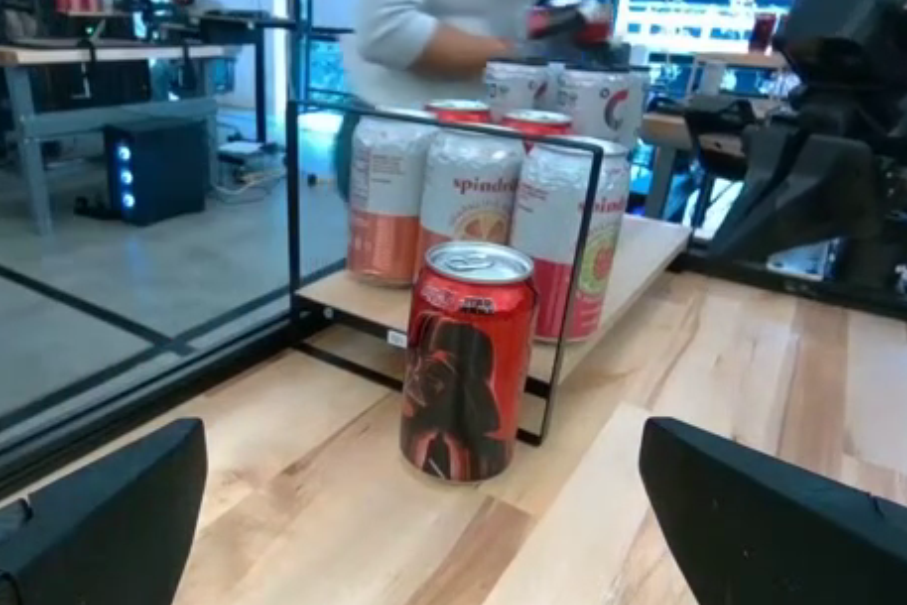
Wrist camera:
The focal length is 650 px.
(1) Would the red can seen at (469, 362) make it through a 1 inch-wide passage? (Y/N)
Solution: N.
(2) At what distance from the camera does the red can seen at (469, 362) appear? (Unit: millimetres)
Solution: 313 millimetres.
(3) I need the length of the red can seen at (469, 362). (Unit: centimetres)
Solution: 12.6 centimetres.
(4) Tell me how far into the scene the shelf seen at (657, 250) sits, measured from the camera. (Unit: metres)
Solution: 0.599 metres.
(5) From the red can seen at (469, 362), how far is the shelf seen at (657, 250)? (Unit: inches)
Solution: 14.7 inches.
